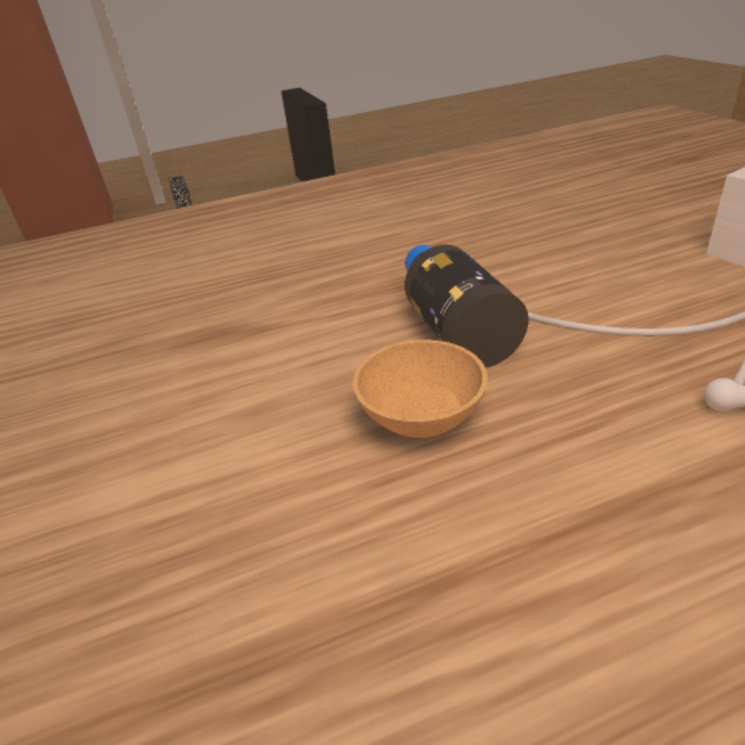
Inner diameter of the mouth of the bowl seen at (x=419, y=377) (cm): 8
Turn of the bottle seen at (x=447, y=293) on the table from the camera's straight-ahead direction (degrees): 14
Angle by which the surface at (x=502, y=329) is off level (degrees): 90
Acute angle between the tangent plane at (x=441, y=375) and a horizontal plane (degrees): 52
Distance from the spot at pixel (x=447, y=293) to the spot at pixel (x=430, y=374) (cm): 6
